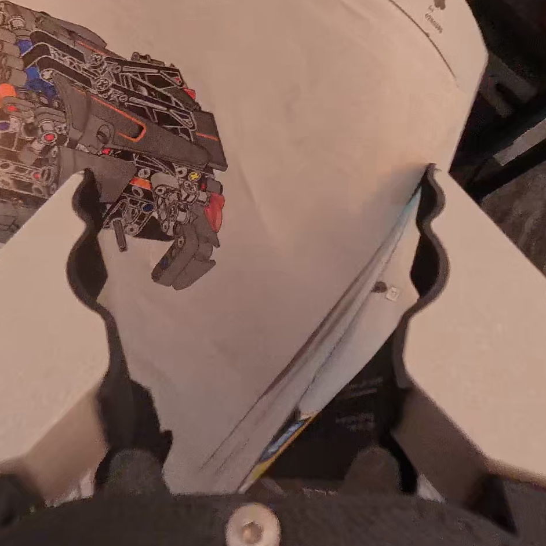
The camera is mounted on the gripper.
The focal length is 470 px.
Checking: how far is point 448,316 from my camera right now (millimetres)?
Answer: Somewhere near 84 mm.
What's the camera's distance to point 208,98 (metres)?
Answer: Point 208,98 sits about 0.127 m away.
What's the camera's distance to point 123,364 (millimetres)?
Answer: Its depth is about 79 mm.
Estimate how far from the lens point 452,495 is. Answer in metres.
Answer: Around 0.073 m.
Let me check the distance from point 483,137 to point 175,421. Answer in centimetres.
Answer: Best guess: 106.7 cm.
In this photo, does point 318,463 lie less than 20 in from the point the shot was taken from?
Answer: yep
